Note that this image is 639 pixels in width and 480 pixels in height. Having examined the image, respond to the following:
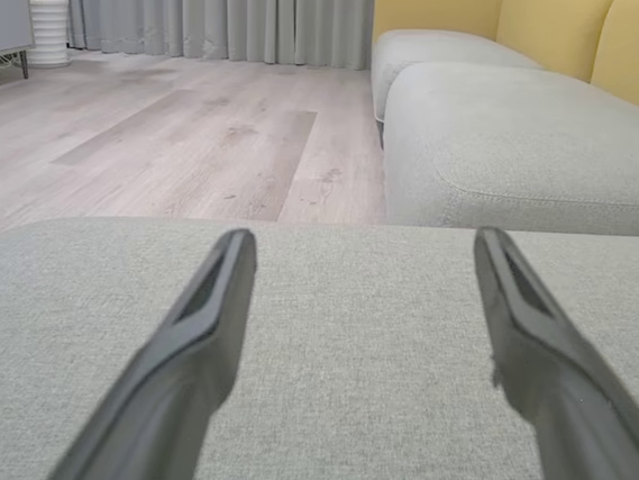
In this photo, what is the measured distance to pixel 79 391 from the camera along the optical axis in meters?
0.273

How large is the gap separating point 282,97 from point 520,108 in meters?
1.820

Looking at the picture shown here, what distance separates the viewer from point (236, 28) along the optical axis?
11.532ft

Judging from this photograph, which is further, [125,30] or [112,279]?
[125,30]

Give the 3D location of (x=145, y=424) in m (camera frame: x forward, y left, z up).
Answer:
(0.069, 0.021, -0.022)

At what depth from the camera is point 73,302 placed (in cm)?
34.7

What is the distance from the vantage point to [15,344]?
0.309m

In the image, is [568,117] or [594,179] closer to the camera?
[594,179]

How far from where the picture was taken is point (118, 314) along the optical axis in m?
0.333

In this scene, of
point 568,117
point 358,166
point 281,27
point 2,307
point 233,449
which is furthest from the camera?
point 281,27

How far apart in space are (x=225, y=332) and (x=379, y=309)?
9.96 inches

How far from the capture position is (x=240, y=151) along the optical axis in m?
1.828

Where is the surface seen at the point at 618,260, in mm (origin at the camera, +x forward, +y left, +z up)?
(405, -229, -16)

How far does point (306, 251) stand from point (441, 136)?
0.501 meters

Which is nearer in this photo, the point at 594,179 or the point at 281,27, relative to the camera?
the point at 594,179

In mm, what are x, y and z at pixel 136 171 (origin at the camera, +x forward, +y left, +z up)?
(1621, 528, 201)

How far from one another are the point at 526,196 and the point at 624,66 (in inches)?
37.81

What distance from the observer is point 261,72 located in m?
3.227

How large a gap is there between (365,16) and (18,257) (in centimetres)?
338.6

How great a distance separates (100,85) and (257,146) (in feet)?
3.879

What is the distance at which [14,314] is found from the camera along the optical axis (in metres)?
0.339

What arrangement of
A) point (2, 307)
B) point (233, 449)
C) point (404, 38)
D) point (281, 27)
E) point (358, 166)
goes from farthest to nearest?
point (281, 27)
point (404, 38)
point (358, 166)
point (2, 307)
point (233, 449)

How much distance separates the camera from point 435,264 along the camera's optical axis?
0.394 meters
